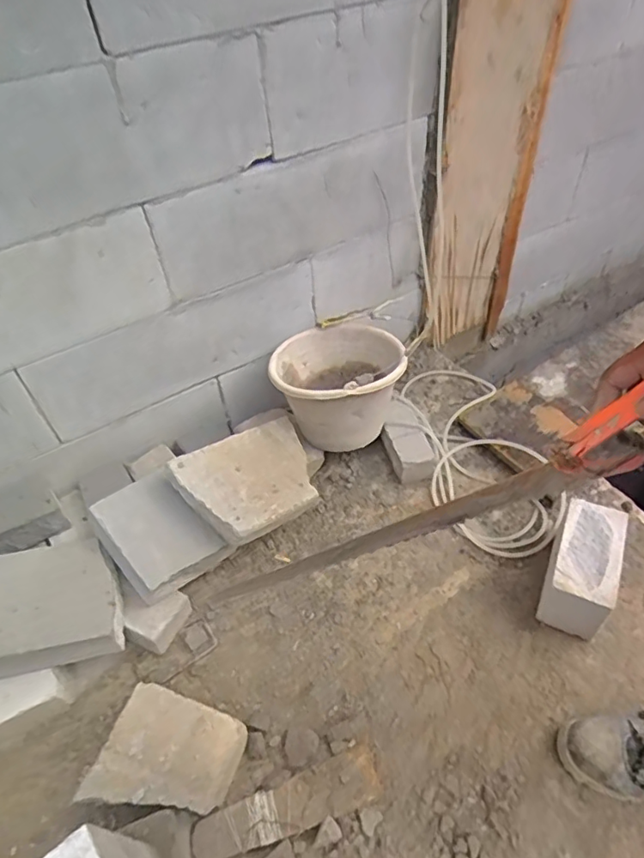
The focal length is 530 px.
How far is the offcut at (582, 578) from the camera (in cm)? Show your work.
Edges: (601, 505), (567, 634)
Actual size ≈ 24.9 cm
Size in pixels = √((601 - 567)² + (634 - 505)²) = 133 px
Distance = focal length · actual size / size in pixels = 530 · 24.9 / 133 = 99.2 cm
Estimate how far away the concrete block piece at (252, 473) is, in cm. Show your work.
Edges: (183, 498), (304, 449)
Actual size ≈ 26.6 cm
Size in pixels = √((304 - 183)² + (498 - 449)²) = 131 px
Distance = focal length · actual size / size in pixels = 530 · 26.6 / 131 = 107.6 cm
